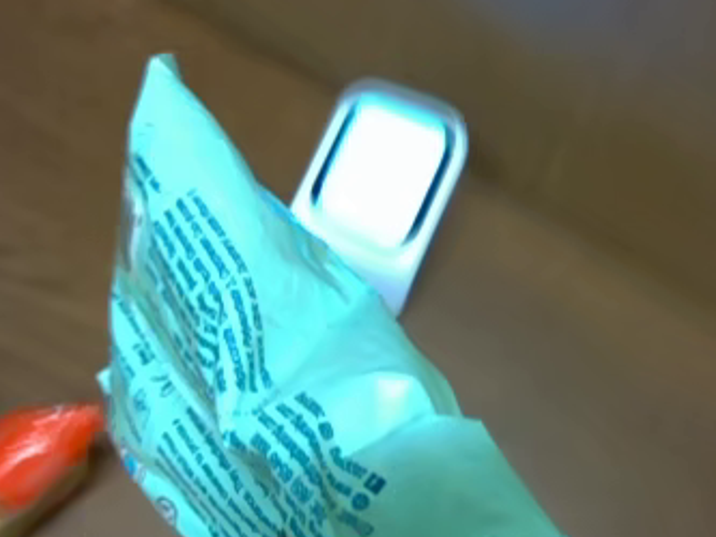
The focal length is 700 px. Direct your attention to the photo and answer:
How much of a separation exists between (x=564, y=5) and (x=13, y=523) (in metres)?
0.413

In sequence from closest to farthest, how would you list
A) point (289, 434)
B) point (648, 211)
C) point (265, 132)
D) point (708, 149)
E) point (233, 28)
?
point (289, 434)
point (708, 149)
point (648, 211)
point (265, 132)
point (233, 28)

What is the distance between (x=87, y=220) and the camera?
496 mm

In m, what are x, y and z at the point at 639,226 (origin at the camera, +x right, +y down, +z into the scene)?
(0.194, -0.029, 0.483)

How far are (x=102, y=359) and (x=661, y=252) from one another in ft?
1.264

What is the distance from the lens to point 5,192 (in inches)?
19.81

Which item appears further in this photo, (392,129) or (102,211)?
(102,211)

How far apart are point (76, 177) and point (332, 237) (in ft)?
0.702

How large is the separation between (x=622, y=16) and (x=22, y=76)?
44.7cm

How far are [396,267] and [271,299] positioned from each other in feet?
1.123

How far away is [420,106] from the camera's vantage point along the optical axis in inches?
17.97

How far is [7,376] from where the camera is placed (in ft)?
1.422

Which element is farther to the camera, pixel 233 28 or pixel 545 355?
pixel 233 28

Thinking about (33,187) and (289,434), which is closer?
(289,434)

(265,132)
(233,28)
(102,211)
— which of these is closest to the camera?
(102,211)

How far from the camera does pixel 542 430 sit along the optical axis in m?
0.446

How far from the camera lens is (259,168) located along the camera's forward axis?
0.533m

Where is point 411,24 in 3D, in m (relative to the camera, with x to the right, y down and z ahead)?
(0.037, -0.167, 0.486)

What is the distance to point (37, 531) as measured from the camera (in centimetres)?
38.9

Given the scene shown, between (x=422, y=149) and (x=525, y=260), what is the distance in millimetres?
127

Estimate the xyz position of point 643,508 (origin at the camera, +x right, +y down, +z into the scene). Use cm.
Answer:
(17.8, 14.9, 42.7)

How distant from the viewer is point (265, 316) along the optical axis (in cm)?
8.7

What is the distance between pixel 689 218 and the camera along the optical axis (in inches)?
17.88
